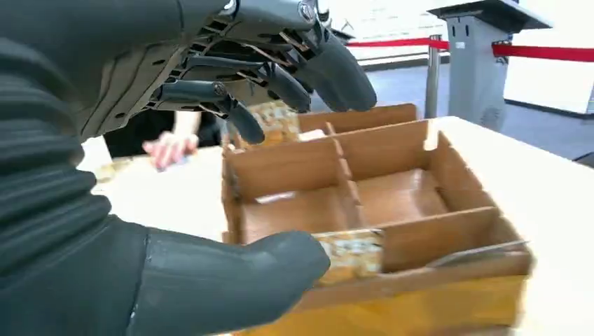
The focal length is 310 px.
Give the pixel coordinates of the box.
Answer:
[391, 148]

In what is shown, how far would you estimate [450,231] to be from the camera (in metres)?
0.221

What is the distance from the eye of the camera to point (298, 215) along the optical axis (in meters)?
0.273

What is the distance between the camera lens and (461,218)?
21.8 centimetres

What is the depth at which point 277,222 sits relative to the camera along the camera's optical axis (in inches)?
10.57

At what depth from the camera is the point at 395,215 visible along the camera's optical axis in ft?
0.897

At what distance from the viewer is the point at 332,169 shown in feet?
0.949

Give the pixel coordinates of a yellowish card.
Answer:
(350, 253)

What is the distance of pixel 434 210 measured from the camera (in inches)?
10.87

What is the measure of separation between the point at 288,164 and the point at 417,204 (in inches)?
4.93

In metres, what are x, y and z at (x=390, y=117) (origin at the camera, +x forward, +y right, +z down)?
(0.308, 0.096, -0.054)

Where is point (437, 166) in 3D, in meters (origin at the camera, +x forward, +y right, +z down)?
(0.305, 0.142, -0.003)

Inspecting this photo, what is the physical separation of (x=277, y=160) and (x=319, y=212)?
6.0 centimetres

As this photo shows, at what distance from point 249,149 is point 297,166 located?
47 mm

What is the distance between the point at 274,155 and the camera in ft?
0.894
